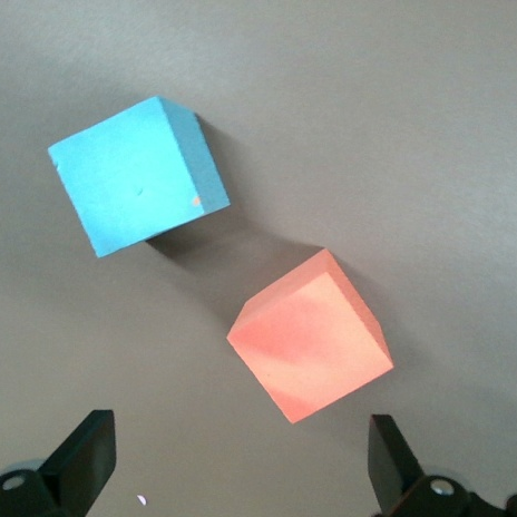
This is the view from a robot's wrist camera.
<question>Would shifting the orange block located at x=306, y=334 a little to the left in the picture bring it closer to the light blue block located at x=138, y=173 there? Answer in JSON.</question>
<answer>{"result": "yes"}</answer>
<question>Suppose a toss meant for the light blue block located at x=138, y=173 hit the orange block located at x=306, y=334 instead. Did it go wide to the left or right of the target, as seen by the camera? Answer in JSON.</question>
<answer>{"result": "right"}</answer>
